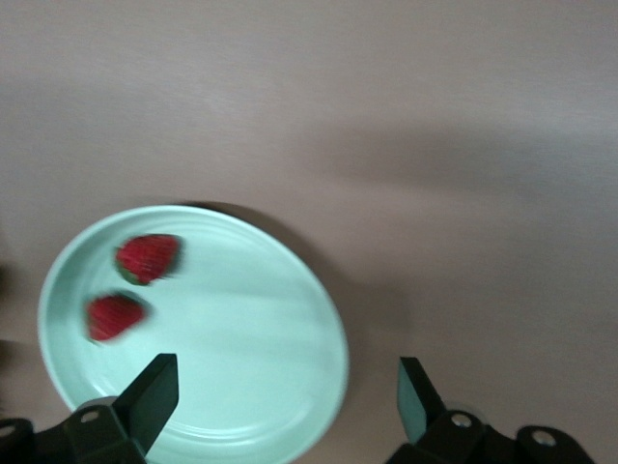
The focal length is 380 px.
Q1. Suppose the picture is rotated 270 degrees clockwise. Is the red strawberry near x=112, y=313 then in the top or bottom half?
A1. Bottom.

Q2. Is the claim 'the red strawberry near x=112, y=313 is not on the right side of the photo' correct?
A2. Yes.

